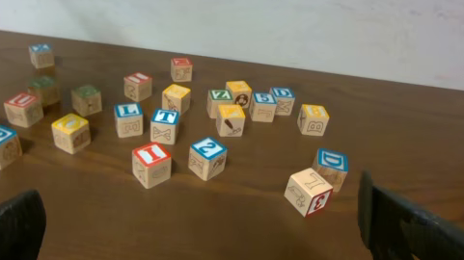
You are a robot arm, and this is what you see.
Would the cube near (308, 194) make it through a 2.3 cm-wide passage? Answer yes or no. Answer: No
